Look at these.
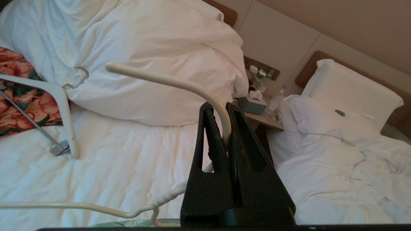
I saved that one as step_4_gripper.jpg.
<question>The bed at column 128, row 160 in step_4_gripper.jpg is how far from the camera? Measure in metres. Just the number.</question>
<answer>0.7</answer>
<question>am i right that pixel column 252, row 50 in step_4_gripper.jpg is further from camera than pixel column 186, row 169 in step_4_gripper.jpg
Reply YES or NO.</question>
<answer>YES</answer>
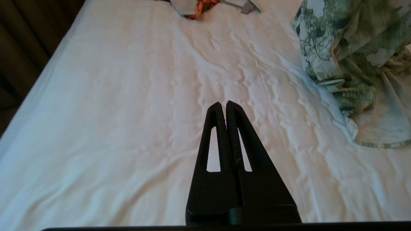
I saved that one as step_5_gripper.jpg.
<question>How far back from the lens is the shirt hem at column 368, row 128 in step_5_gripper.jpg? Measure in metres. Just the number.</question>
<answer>0.4</answer>
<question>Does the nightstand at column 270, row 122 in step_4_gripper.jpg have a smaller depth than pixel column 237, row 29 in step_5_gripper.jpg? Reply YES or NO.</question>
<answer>NO</answer>
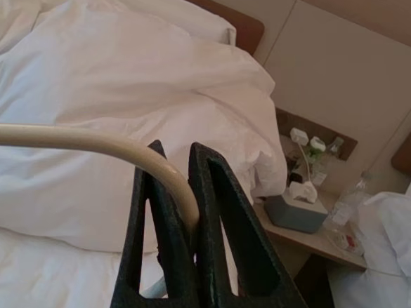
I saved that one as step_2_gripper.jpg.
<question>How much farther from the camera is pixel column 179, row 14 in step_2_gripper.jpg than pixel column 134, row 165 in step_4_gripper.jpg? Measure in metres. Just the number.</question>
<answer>0.7</answer>
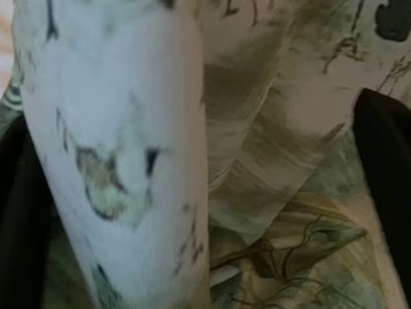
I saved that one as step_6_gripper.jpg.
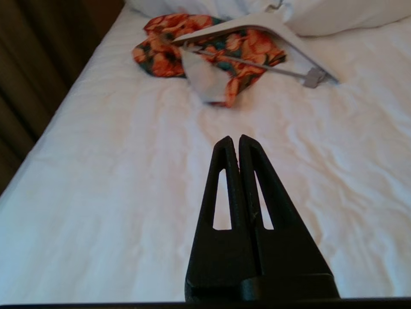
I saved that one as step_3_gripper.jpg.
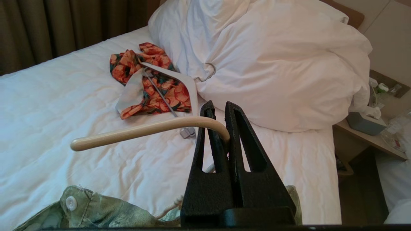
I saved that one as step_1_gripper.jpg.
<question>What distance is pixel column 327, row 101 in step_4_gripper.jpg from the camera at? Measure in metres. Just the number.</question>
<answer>1.5</answer>
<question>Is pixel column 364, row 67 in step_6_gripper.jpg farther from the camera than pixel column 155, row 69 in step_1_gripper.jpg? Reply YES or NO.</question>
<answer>NO</answer>
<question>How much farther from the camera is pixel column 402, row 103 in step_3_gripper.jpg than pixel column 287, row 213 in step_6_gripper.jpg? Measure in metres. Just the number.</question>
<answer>0.2</answer>
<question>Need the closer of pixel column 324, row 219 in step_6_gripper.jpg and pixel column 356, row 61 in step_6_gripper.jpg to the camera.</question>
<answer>pixel column 356, row 61 in step_6_gripper.jpg</answer>
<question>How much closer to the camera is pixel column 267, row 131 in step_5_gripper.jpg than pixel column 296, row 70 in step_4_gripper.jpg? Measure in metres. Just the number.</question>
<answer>1.2</answer>
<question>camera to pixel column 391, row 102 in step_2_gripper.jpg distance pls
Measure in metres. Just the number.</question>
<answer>1.7</answer>
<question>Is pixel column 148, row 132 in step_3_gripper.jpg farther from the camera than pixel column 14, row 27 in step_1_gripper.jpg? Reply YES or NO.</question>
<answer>NO</answer>
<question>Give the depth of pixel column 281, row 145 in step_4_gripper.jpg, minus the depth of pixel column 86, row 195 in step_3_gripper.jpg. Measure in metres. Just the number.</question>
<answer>0.9</answer>
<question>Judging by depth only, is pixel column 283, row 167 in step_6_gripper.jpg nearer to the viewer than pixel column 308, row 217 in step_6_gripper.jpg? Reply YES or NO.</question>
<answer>YES</answer>
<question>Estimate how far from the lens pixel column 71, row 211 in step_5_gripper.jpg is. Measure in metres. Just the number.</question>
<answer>0.3</answer>
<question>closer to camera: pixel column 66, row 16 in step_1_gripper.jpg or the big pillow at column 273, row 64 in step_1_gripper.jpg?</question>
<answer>big pillow at column 273, row 64 in step_1_gripper.jpg</answer>
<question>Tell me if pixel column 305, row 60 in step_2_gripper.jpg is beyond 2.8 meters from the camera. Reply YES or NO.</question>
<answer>NO</answer>
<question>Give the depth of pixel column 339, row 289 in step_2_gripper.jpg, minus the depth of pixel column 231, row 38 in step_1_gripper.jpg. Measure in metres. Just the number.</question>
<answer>0.7</answer>
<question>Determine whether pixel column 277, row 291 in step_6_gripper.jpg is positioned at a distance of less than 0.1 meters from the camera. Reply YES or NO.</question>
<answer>NO</answer>
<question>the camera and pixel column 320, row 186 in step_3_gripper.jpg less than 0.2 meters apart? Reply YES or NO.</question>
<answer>NO</answer>
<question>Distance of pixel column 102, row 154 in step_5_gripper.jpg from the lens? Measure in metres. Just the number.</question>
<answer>0.4</answer>
